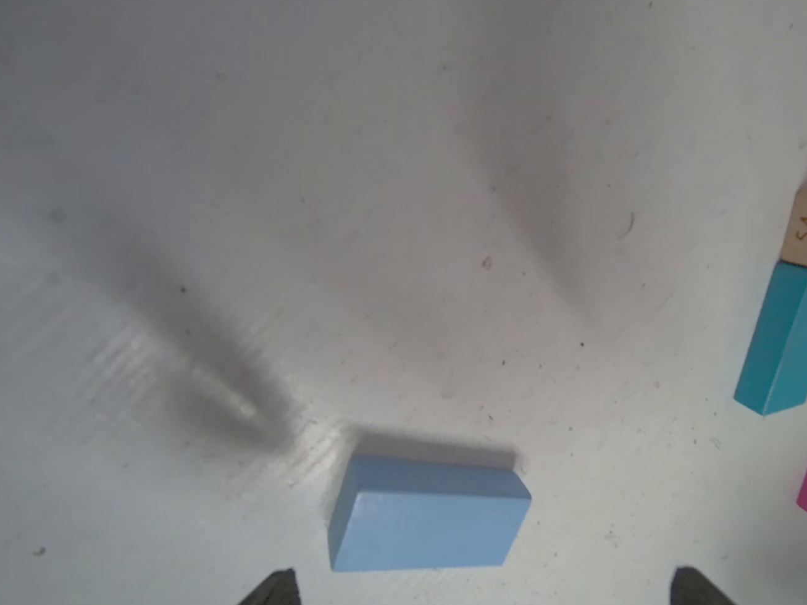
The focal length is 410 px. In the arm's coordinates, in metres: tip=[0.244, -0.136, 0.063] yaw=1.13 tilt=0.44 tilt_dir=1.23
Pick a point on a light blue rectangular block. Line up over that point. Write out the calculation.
Light blue rectangular block: at (417, 516)
Spot straight below the gripper: (391, 445)
Error right in the picture: about 0.003 m
Error up in the picture: about -0.016 m
Picture right, in the arm's axes = (cos(yaw), sin(yaw)) = (cos(1.13), sin(1.13)) = (0.427, 0.904)
Picture up, in the arm's axes = (-sin(yaw), cos(yaw)) = (-0.904, 0.427)
Move = error right * picture right + error up * picture up = 0.003 * (0.427, 0.904) + (-0.016) * (-0.904, 0.427) = (0.016, -0.004) m
Goal = tip + move = (0.244, -0.136) + (0.016, -0.004) = (0.260, -0.140) m
Length of the move = sqrt(0.016^2 + (-0.004)^2) = 0.016 m
Lined up before the move (within 0.02 m)? 0.016 < 0.02, so yes
